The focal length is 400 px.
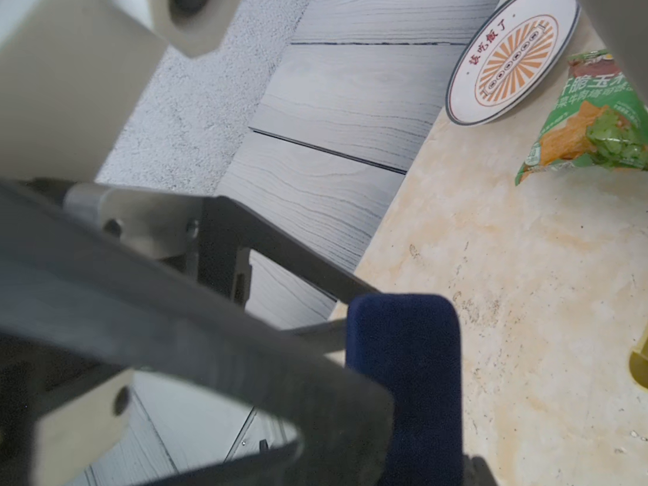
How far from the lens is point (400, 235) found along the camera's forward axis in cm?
53.7

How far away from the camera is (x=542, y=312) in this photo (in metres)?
0.300

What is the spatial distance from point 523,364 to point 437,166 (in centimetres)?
29.7

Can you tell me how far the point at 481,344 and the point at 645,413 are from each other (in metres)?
0.144

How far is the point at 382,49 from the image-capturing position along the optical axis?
0.614 m

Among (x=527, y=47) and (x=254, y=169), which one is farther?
(x=254, y=169)

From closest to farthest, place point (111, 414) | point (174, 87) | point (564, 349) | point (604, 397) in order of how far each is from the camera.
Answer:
1. point (111, 414)
2. point (604, 397)
3. point (564, 349)
4. point (174, 87)

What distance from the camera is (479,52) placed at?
0.529m

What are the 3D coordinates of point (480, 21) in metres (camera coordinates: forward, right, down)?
(0.626, 0.266, -0.350)

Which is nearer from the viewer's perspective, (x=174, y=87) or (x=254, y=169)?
(x=174, y=87)

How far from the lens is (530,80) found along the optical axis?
0.418 metres

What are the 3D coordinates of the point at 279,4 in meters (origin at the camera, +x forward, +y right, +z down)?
(0.564, -0.055, -0.304)

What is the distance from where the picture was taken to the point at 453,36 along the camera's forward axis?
62.3cm

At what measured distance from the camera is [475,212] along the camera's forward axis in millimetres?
420

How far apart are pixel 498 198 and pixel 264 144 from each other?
363 millimetres

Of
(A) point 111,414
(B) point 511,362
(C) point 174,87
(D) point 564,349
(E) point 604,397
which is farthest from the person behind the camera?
(C) point 174,87

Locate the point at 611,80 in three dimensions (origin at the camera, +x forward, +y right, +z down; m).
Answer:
(0.275, 0.230, -0.122)

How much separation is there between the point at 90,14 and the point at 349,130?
566 mm

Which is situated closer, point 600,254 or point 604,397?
point 604,397

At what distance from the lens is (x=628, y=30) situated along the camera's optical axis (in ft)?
0.376

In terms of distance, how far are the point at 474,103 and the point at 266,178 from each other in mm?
326

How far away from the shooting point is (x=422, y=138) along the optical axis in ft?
2.135

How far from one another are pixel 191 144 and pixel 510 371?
1.604 feet
